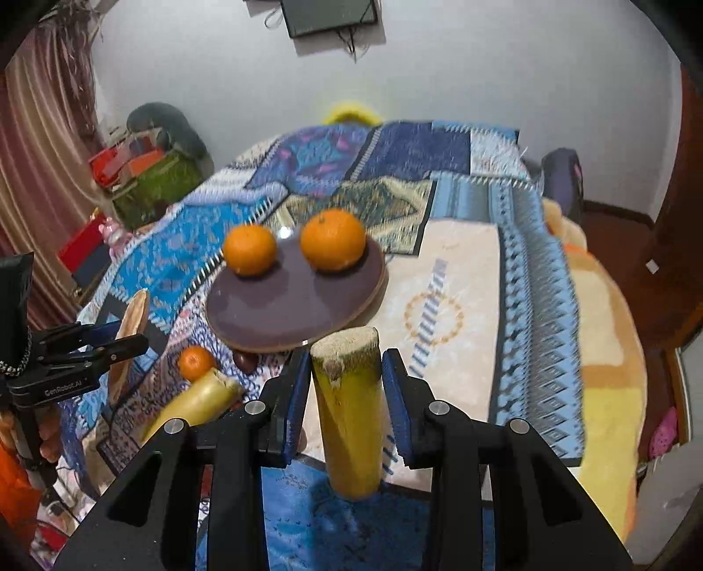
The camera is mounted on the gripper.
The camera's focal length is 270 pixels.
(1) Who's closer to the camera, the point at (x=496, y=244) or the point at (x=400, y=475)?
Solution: The point at (x=400, y=475)
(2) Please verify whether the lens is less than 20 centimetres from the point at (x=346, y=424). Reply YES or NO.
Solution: YES
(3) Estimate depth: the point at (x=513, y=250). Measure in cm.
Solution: 25.0 centimetres
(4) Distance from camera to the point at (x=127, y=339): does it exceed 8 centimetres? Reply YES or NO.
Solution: YES
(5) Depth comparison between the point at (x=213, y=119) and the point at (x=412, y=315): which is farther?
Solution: The point at (x=213, y=119)
